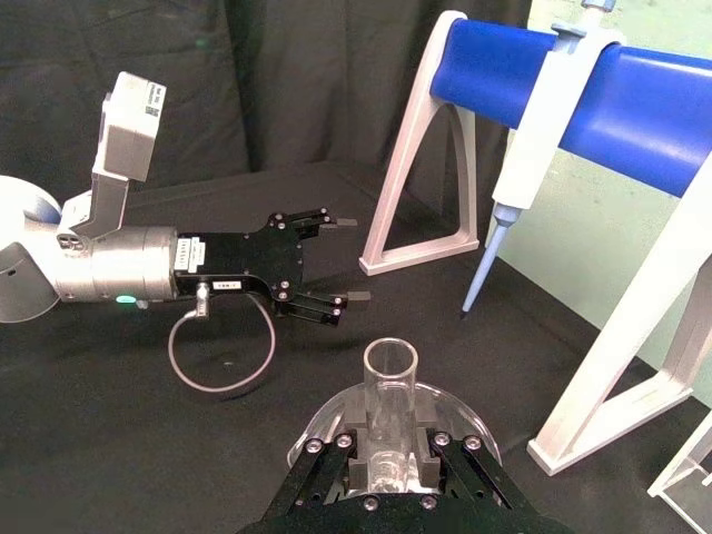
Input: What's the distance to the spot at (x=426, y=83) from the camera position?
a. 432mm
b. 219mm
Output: a
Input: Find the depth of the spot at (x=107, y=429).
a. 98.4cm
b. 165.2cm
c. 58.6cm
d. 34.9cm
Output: d
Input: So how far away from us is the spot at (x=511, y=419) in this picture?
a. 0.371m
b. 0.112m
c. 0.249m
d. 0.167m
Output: a
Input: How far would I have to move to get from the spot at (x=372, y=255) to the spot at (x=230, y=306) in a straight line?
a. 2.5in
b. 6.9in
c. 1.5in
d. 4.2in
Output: b
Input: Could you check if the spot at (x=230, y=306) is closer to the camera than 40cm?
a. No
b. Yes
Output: a
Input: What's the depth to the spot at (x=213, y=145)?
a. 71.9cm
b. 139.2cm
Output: a
